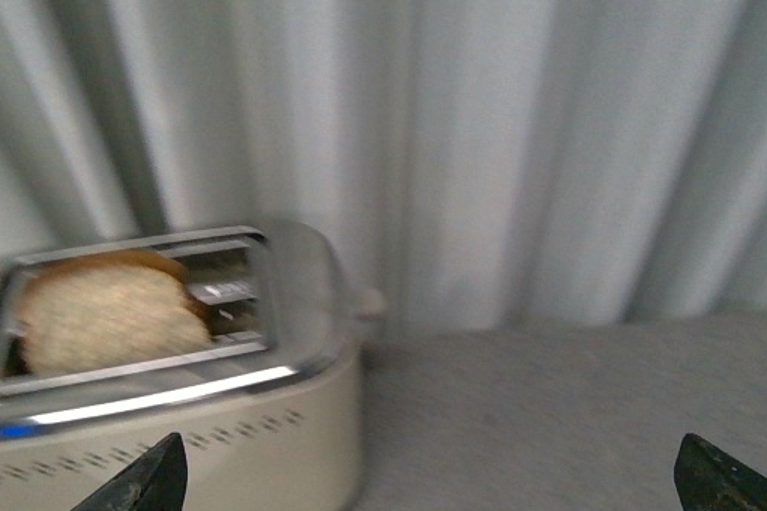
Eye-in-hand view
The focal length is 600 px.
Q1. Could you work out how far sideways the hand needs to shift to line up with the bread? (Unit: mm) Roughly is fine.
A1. left: 145

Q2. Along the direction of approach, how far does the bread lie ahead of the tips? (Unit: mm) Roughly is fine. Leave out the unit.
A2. 208

